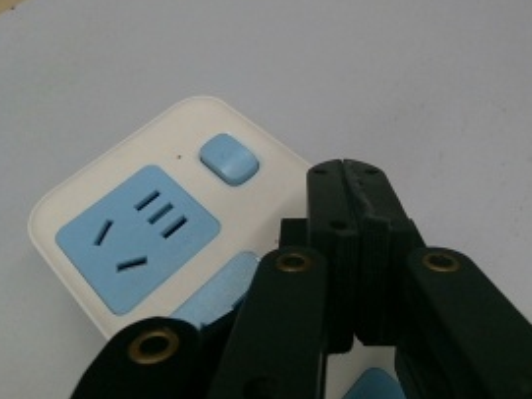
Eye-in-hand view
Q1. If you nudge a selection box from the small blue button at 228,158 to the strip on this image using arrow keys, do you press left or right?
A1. left

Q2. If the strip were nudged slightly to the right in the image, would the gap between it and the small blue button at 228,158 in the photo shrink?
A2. yes

